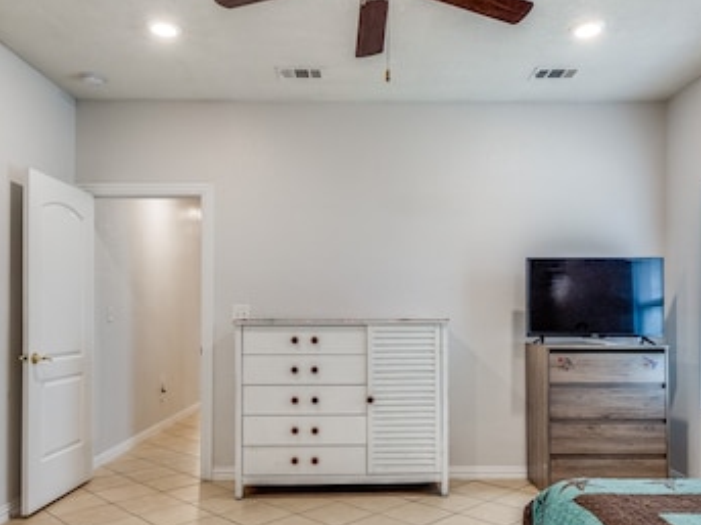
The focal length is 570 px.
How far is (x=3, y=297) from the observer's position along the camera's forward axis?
3227 mm

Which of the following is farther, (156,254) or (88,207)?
(156,254)

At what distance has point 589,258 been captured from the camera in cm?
382

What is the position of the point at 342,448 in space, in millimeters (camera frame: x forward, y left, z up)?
(3523, 51, -1184)

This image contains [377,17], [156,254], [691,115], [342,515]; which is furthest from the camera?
[156,254]

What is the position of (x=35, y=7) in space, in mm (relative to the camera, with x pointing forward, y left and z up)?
(2932, 1527, 1224)

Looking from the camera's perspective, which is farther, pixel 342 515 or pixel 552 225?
pixel 552 225

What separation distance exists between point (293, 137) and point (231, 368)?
66.0 inches

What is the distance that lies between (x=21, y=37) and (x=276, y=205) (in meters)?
1.72

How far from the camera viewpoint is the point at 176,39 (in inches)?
128

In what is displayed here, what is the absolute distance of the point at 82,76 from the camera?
3.74 meters

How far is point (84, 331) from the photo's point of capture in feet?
12.4

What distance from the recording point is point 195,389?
666cm

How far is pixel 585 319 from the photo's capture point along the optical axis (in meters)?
3.75

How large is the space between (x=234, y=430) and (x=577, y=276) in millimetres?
2549

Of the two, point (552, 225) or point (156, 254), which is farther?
point (156, 254)

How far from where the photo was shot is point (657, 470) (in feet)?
11.3

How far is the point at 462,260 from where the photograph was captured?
4044 mm

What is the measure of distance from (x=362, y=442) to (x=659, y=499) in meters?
2.10

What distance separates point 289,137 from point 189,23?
3.91ft

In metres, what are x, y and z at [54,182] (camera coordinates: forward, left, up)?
(3.52, 1.78, 0.46)

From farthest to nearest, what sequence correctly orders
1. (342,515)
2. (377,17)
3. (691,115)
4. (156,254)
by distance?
(156,254) → (691,115) → (342,515) → (377,17)

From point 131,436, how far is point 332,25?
3649 millimetres
